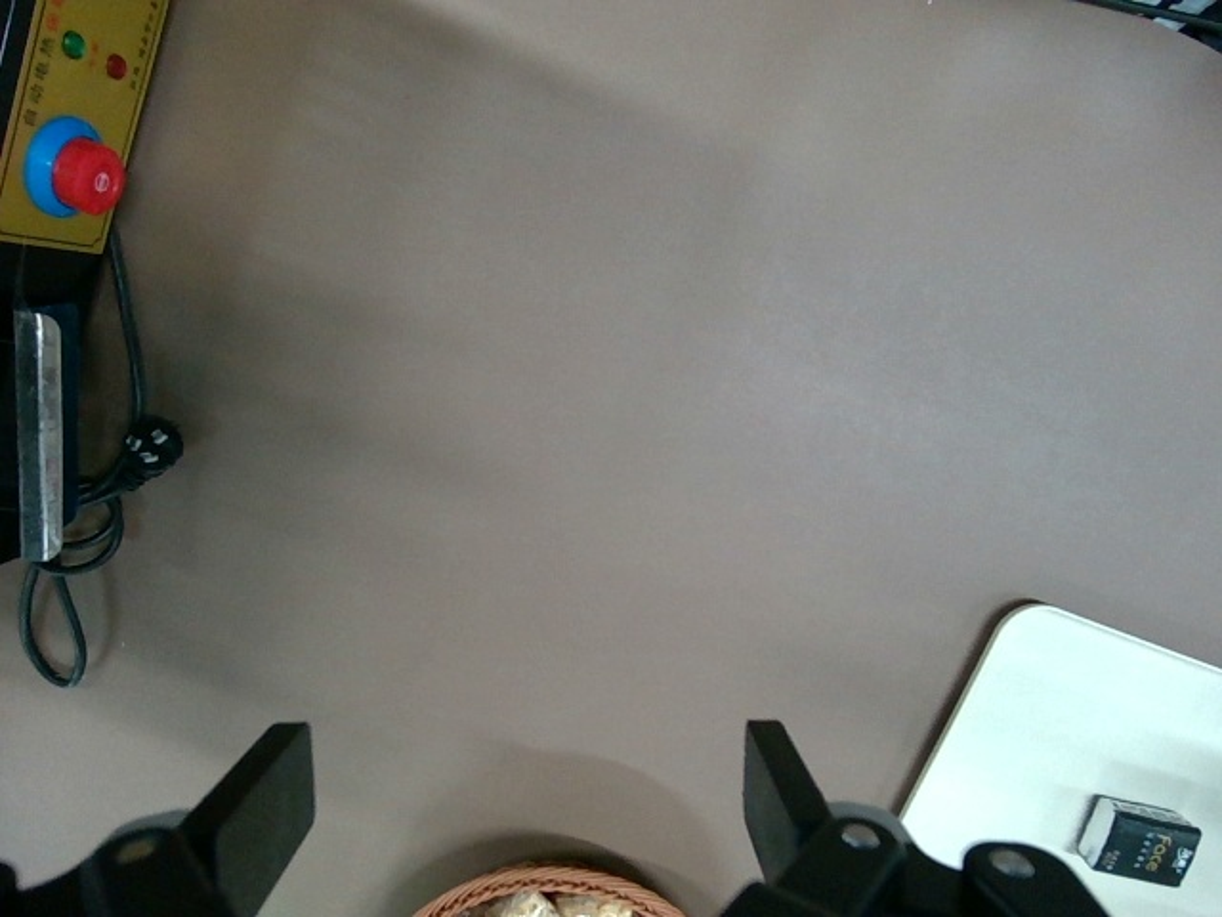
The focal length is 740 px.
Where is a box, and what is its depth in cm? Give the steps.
Position in the image: (1140, 837)
Endpoints: (1130, 877), (1147, 805)
Size in pixels = √((1147 − 1130)² + (877 − 805)²) = 74 px
Actual size ≈ 5.3 cm
Depth = focal length × actual size ÷ size in pixels = 740 × 5.3 ÷ 74 = 53.0 cm
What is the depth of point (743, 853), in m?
0.59
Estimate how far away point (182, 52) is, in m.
0.46
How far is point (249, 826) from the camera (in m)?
0.11
